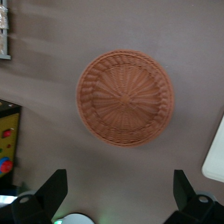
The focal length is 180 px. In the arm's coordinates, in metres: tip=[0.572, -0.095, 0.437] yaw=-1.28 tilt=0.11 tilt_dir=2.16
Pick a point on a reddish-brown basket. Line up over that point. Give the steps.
Reddish-brown basket: pixel (125, 98)
Going straight down, the gripper lands at: (144, 104)
Offset right in the image ≈ -0.061 m
Offset up in the image ≈ 0.020 m
Image right, in the arm's axes = (cos(yaw), sin(yaw)) = (cos(-1.28), sin(-1.28)) = (0.287, -0.958)
Image up, in the arm's axes = (-sin(yaw), cos(yaw)) = (0.958, 0.287)
Move = offset right × image right + offset up × image up = -0.061 × (0.287, -0.958) + 0.020 × (0.958, 0.287) = (0.002, 0.064) m
Target = tip + move = (0.572, -0.095) + (0.002, 0.064) = (0.574, -0.031) m
Distance to move = √(0.002² + 0.064²) = 0.064 m
Already lined up (within 0.02 m)? 0.064 ≥ 0.02, so no
